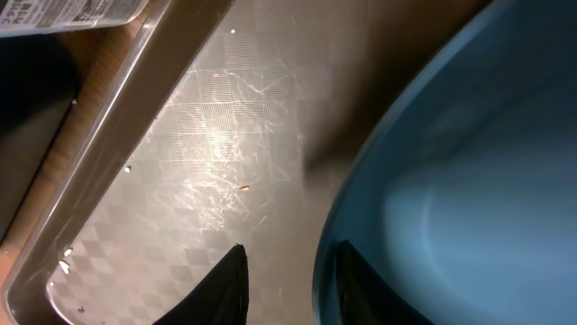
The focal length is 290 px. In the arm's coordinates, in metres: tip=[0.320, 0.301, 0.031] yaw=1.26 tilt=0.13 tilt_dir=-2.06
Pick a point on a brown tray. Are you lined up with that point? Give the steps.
Brown tray: pixel (208, 135)
Where the gripper would land: (297, 203)
Gap right in the picture: about -0.038 m
Gap up in the picture: about 0.030 m
Picture right, in the arm's axes = (cos(yaw), sin(yaw)) = (cos(1.26), sin(1.26)) = (0.306, 0.952)
Picture up, in the arm's axes = (-sin(yaw), cos(yaw)) = (-0.952, 0.306)
Move = gap right * picture right + gap up * picture up = -0.038 * (0.306, 0.952) + 0.030 * (-0.952, 0.306) = (-0.040, -0.027) m
Goal = tip + move = (0.320, 0.301) + (-0.040, -0.027) = (0.280, 0.274) m
Distance to move = sqrt((-0.040)^2 + (-0.027)^2) = 0.048 m
Lined up (within 0.02 m)? 0.048 >= 0.02, so no
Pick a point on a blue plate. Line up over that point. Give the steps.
Blue plate: pixel (450, 181)
Where the gripper would land: (297, 203)
Gap right in the picture: about 0.058 m
Gap up in the picture: about 0.020 m
Picture right, in the arm's axes = (cos(yaw), sin(yaw)) = (cos(1.26), sin(1.26)) = (0.306, 0.952)
Picture up, in the arm's axes = (-sin(yaw), cos(yaw)) = (-0.952, 0.306)
Move = gap right * picture right + gap up * picture up = 0.058 * (0.306, 0.952) + 0.020 * (-0.952, 0.306) = (-0.001, 0.061) m
Goal = tip + move = (0.320, 0.301) + (-0.001, 0.061) = (0.319, 0.362) m
Distance to move = sqrt((-0.001)^2 + 0.061^2) = 0.061 m
Lined up to begin with (within 0.02 m)? 0.061 >= 0.02, so no
